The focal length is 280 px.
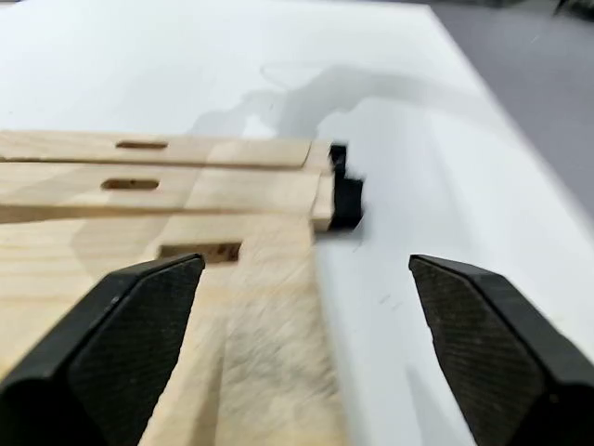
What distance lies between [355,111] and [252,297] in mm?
199

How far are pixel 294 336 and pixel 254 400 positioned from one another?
1.04 inches

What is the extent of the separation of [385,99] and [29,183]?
0.27 m

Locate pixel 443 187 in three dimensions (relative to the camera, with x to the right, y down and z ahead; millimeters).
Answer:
(93, -37, 186)

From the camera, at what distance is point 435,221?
167mm

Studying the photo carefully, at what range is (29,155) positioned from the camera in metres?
0.17

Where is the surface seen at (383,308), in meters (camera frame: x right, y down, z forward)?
(0.037, 0.030, 0.130)

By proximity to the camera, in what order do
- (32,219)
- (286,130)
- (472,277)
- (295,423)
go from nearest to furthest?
(472,277)
(295,423)
(32,219)
(286,130)

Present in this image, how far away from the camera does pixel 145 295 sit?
6.6cm

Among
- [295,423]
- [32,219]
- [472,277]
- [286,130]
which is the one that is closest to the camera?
[472,277]

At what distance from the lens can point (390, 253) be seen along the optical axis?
15.1 cm

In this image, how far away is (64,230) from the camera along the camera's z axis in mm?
127

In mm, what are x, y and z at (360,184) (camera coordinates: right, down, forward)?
(37, -38, 180)

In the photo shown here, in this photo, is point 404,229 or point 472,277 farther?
point 404,229

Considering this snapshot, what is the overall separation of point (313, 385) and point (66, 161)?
0.20 m

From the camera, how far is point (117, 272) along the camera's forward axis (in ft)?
0.23

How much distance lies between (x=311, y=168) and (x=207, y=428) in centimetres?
14.7

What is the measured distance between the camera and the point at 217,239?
14.5 cm

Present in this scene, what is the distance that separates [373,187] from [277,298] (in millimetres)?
103

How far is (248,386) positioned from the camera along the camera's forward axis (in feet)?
0.34

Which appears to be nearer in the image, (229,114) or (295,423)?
(295,423)

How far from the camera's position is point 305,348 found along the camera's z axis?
11.2cm

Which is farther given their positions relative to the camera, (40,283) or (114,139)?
(114,139)
